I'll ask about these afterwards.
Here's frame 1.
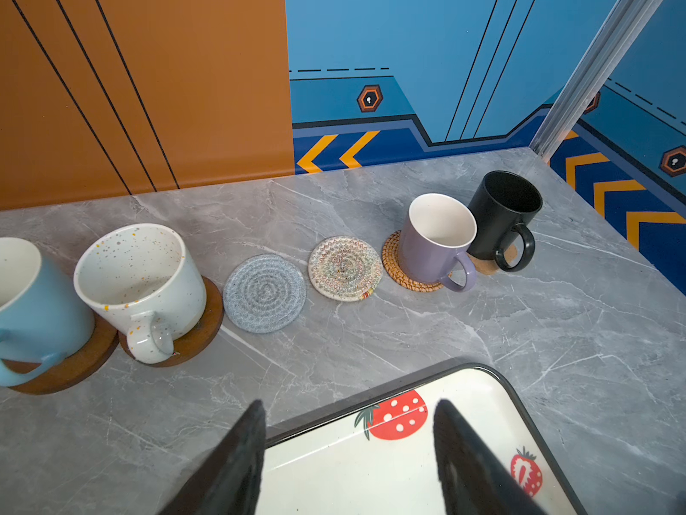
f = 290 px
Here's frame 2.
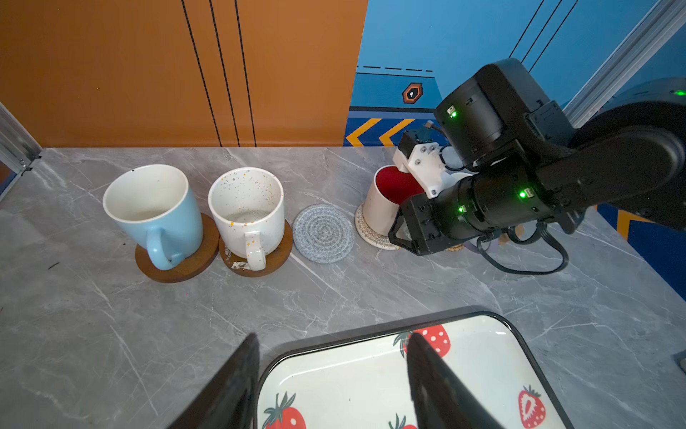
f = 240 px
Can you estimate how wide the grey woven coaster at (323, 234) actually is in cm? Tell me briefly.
10.3 centimeters or so.
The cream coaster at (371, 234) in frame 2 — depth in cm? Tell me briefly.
Somewhere near 41.1 centimeters.
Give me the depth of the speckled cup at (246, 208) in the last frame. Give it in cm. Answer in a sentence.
It's 37.2 centimeters away.
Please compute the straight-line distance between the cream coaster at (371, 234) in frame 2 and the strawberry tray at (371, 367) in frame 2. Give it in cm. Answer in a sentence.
That's roughly 18.4 centimeters.
